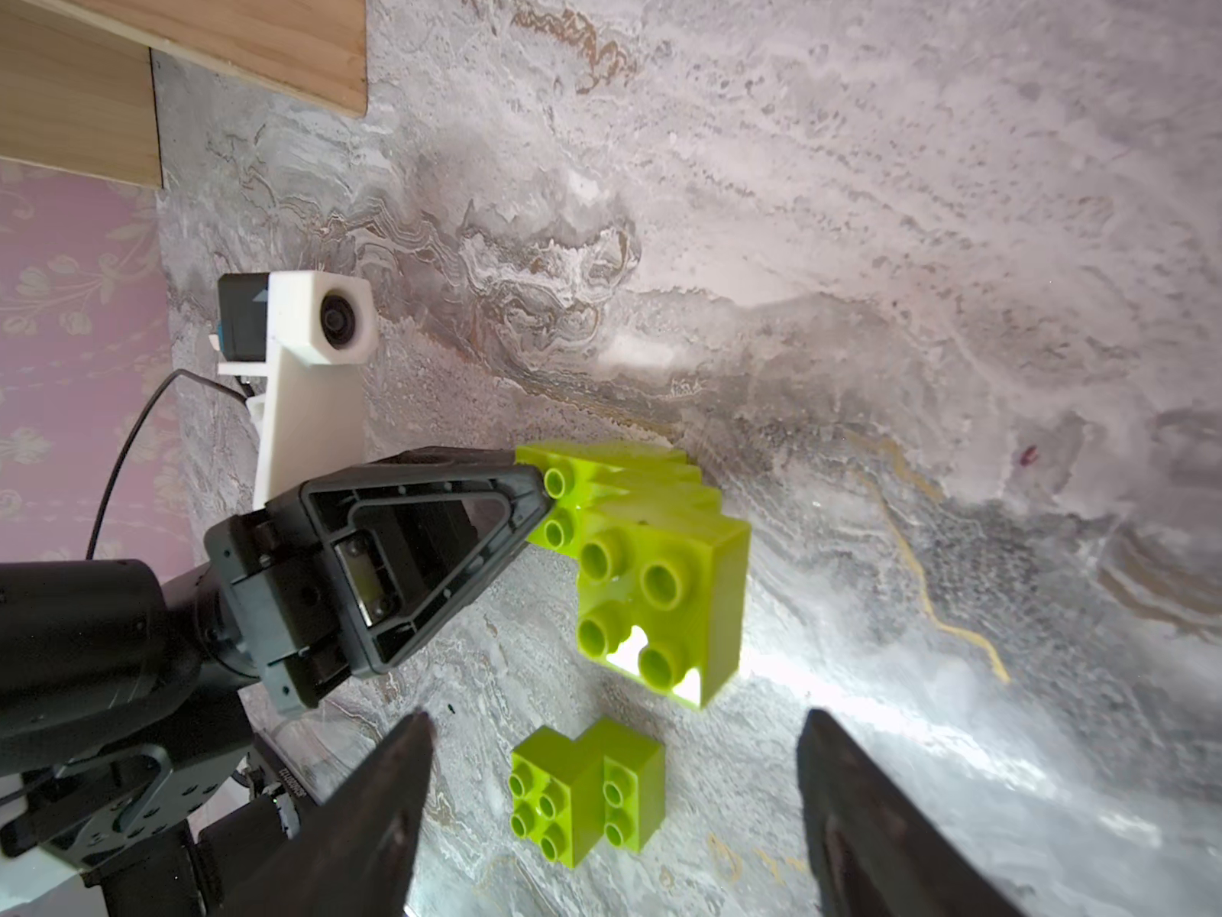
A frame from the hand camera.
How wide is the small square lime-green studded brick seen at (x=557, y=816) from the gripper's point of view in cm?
~3.4 centimeters.
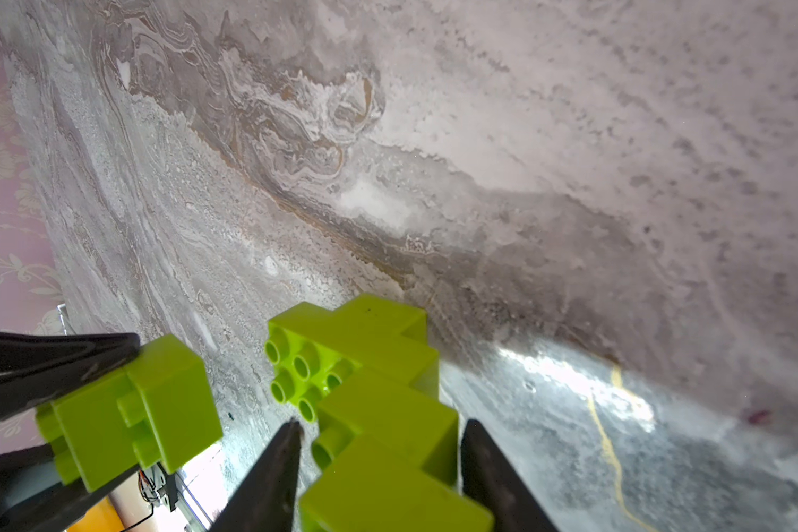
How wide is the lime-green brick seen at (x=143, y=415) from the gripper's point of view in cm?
~3.2 centimeters.
